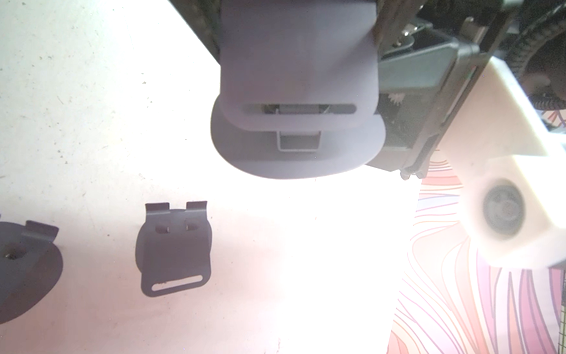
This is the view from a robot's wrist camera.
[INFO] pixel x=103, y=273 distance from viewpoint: 253 millimeters
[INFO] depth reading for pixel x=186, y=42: 284 millimeters
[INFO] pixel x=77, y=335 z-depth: 245 millimeters
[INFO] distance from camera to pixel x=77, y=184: 241 millimeters
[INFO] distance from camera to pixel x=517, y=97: 87 millimeters
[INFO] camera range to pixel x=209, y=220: 304 millimeters
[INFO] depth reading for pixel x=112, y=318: 258 millimeters
